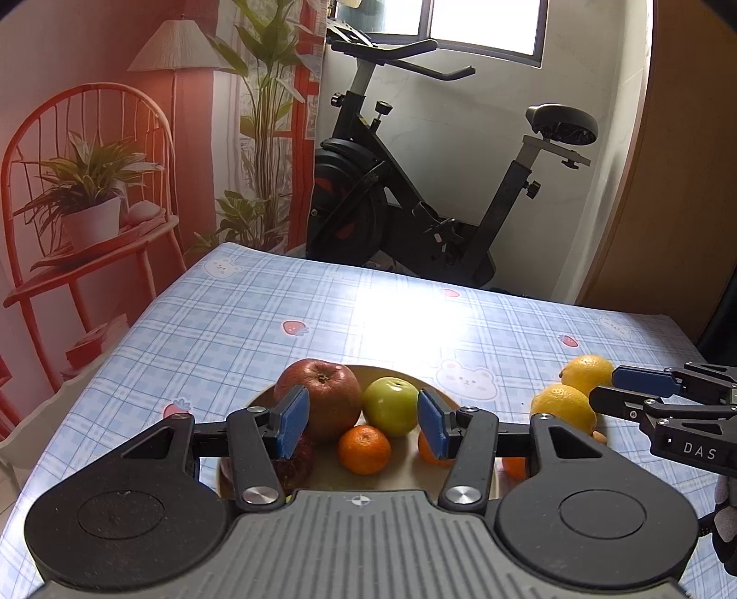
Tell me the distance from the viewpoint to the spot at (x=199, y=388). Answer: It's roughly 28.3 centimeters from the lens.
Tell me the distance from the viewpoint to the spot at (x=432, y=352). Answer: It's roughly 36.1 centimeters from the lens.
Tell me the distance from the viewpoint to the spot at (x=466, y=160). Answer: It's roughly 117.5 centimeters from the lens.
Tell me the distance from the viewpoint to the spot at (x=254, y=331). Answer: It's roughly 35.8 centimeters from the lens.
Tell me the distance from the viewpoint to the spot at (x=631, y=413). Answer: It's roughly 15.8 centimeters from the lens.
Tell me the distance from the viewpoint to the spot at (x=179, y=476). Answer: It's roughly 6.2 centimeters from the lens.
